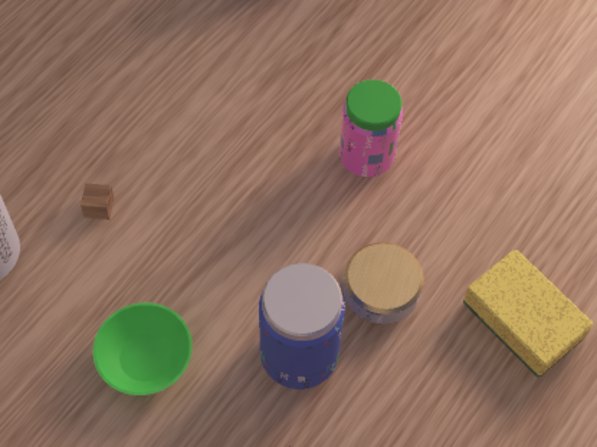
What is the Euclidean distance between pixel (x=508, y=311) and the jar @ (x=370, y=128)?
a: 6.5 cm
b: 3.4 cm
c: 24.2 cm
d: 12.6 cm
c
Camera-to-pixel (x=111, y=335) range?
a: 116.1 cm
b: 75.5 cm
a
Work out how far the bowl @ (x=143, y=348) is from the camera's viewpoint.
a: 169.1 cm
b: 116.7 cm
b
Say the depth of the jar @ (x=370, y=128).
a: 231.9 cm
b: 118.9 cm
b
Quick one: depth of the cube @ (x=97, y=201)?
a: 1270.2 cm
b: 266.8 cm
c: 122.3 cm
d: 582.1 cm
c
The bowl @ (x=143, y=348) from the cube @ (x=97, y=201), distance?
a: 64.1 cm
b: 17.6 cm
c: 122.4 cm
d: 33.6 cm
b
